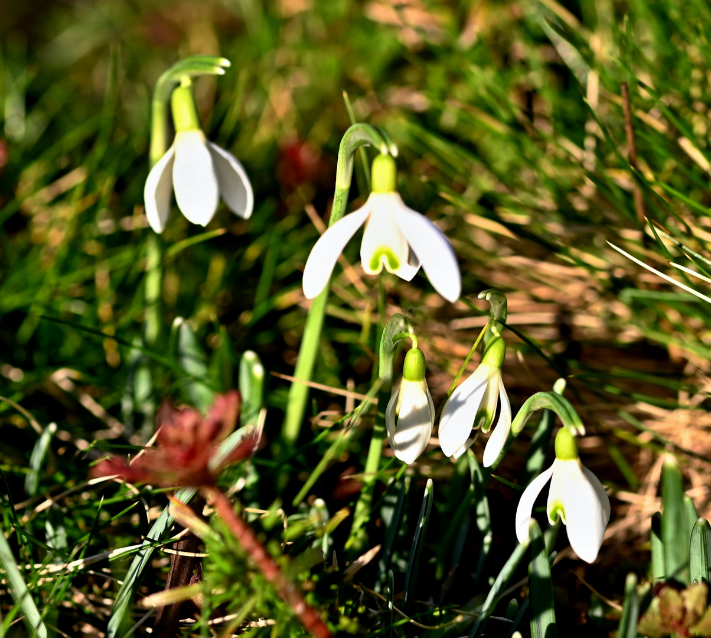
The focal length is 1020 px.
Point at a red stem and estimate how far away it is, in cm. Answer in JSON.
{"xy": [266, 562], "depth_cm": 20.6}
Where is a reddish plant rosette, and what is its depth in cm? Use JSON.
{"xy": [187, 446], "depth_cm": 20.0}
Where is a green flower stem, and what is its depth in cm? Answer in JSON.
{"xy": [318, 303], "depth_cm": 28.0}
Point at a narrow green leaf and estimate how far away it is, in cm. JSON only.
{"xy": [139, 568], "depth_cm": 24.6}
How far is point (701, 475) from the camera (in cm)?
31.4
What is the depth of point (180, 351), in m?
0.31
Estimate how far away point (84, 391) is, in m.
0.35
